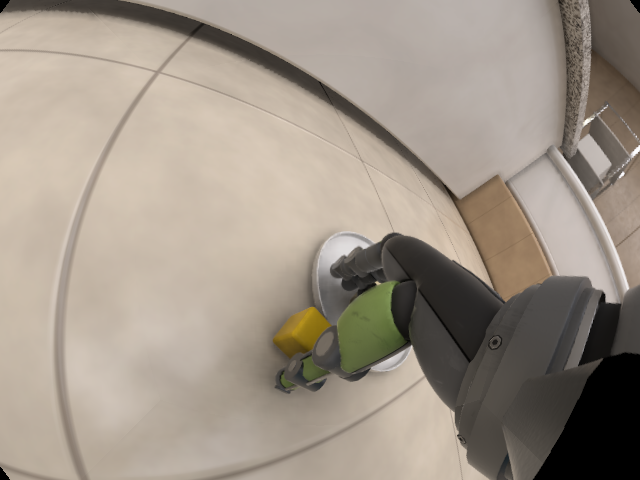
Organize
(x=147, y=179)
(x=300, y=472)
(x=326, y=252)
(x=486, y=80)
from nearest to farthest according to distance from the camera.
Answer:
(x=300, y=472), (x=147, y=179), (x=326, y=252), (x=486, y=80)

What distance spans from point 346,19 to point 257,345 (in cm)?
56.3

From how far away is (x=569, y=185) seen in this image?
751 millimetres

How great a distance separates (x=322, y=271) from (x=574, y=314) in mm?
202

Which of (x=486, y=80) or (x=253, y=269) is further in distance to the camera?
(x=486, y=80)

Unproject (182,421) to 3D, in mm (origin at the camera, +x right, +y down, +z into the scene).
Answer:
(-78, 102, 89)

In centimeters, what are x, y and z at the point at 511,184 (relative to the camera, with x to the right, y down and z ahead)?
(111.9, -32.4, 103.6)

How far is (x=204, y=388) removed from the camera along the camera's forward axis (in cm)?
10.9

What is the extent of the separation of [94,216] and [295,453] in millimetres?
211

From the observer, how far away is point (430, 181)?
954mm

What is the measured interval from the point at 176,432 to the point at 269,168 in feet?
0.831

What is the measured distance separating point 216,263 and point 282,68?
1.852 ft

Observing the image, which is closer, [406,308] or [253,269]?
[406,308]

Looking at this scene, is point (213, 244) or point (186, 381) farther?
point (213, 244)

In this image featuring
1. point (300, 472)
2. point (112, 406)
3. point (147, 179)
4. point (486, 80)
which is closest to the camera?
point (112, 406)

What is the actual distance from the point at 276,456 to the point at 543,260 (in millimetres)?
1265

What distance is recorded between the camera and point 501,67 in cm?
43.1

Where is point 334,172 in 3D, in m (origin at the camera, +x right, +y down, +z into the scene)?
(0.022, -0.103, 0.350)

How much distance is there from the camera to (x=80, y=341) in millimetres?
72

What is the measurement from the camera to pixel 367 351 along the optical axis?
8.6 centimetres

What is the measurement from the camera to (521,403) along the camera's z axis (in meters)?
0.020

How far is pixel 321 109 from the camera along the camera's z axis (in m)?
0.480

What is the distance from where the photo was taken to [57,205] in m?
0.086
